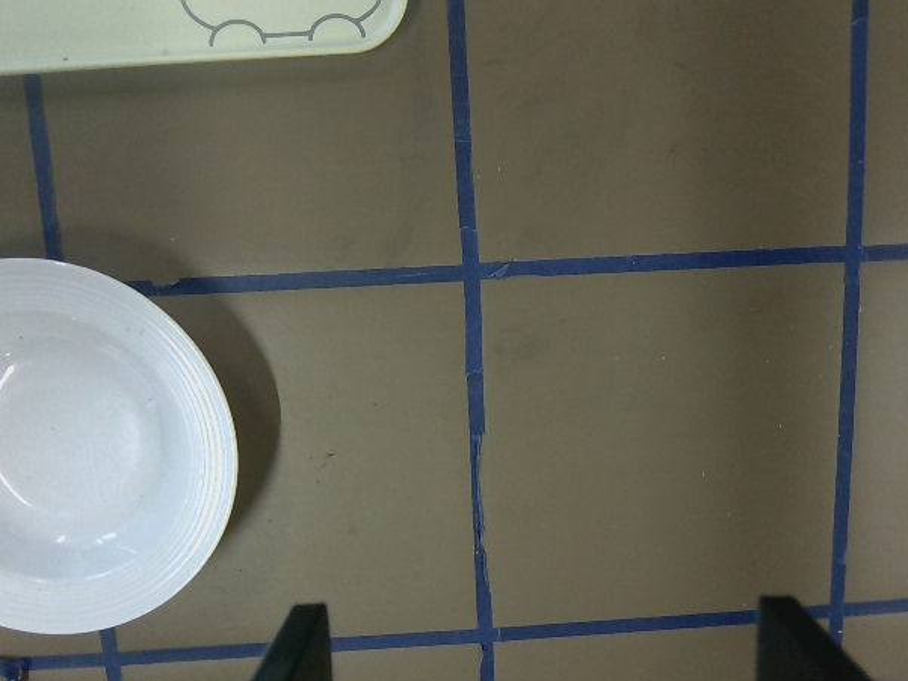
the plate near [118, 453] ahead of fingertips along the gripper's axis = 26.7 centimeters
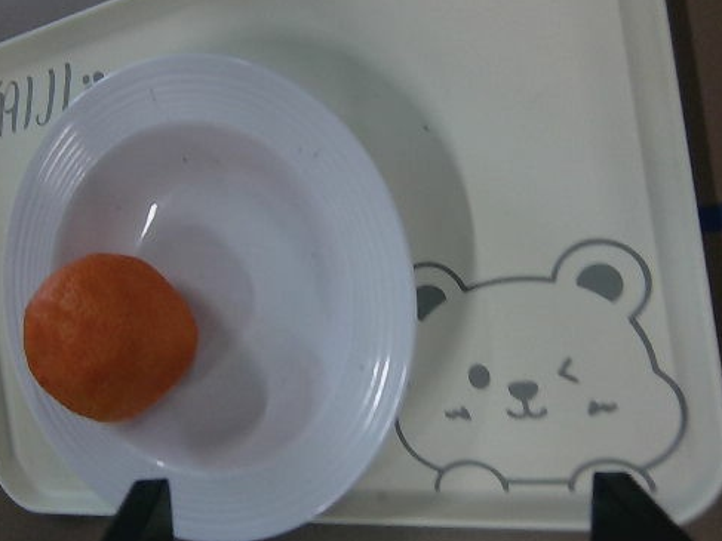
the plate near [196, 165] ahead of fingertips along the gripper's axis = 18.9 centimeters
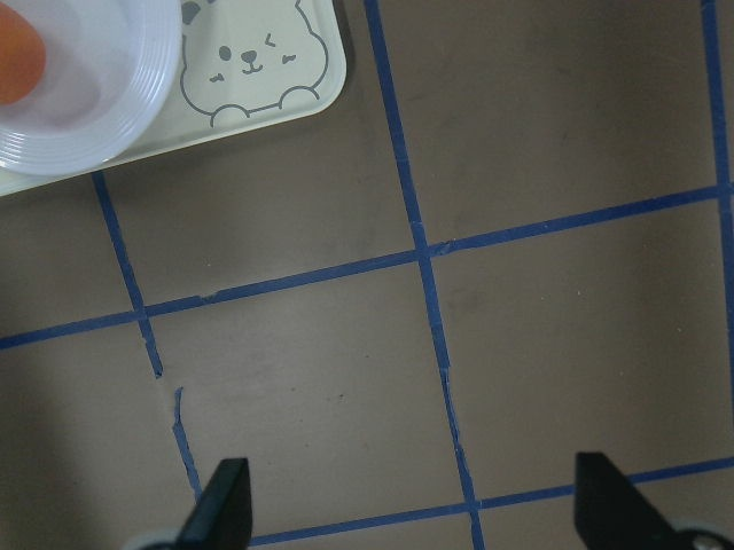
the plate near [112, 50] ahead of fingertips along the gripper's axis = 26.8 centimeters
